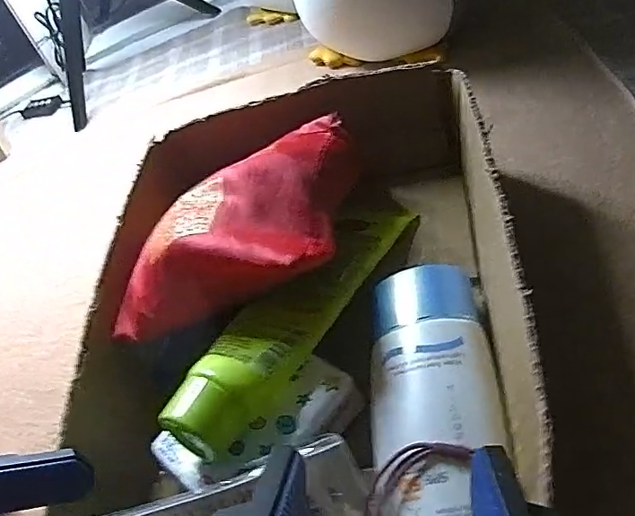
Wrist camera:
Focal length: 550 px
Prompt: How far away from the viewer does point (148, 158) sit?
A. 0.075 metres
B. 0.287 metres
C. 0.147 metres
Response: B

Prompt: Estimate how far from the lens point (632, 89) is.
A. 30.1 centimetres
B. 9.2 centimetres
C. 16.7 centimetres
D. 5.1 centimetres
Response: A

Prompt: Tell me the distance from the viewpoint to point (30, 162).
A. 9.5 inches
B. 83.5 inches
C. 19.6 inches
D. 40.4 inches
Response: C

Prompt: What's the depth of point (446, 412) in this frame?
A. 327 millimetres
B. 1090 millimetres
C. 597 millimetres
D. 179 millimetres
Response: D

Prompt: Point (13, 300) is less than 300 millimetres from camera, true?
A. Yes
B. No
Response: B

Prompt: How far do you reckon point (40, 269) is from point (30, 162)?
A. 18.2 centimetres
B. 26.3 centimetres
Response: A

